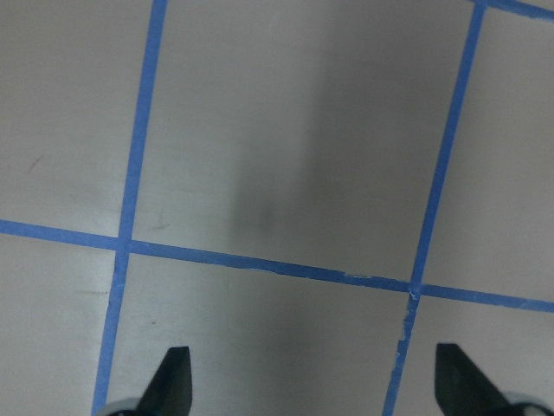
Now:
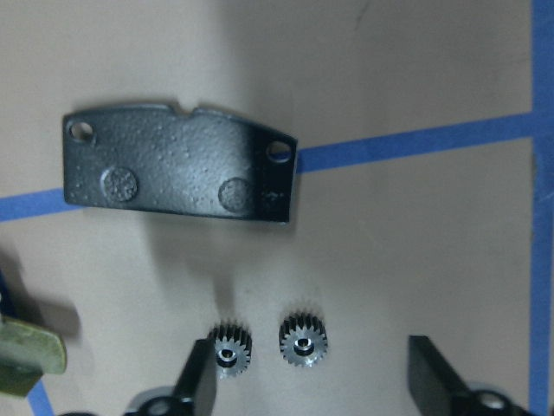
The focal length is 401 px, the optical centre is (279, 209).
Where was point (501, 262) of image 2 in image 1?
[89, 314]
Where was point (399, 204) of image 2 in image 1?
[34, 262]
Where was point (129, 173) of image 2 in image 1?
out of view
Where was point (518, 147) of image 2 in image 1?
[108, 252]
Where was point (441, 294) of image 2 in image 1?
[49, 323]
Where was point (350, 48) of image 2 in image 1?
[25, 173]
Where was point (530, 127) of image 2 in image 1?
[116, 244]
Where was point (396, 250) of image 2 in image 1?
[27, 288]
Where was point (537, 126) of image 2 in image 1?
[120, 244]
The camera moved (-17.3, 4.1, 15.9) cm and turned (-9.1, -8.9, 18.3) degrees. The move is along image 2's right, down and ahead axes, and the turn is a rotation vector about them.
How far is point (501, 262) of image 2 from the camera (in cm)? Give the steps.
In image 1: (89, 314)
Lens distortion: small
Corrected for the turn = (89, 314) rotated by (9.1, 8.9, -18.3) degrees = (193, 285)
Shift in x = 193 - 501 = -308 px
Pixels from centre = 193 - 279 = -86 px
Depth = (focal length * move right - pixels from centre * move ahead) / shift = (401 * (-17.3) - (-86) * 15.9) / (-308) = (-6937.3 - (-1367.4)) / (-308) = -5569.9 / (-308) = 18.1 cm
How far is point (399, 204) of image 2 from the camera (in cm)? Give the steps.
In image 1: (34, 262)
Lens distortion: small
Corrected for the turn = (34, 262) rotated by (9.1, 8.9, -18.3) degrees = (132, 255)
Shift in x = 132 - 399 = -267 px
Pixels from centre = 132 - 279 = -147 px
Depth = (focal length * move right - pixels from centre * move ahead) / shift = (401 * (-17.3) - (-147) * 15.9) / (-267) = (-6937.3 - (-2337.3)) / (-267) = -4600 / (-267) = 17.2 cm
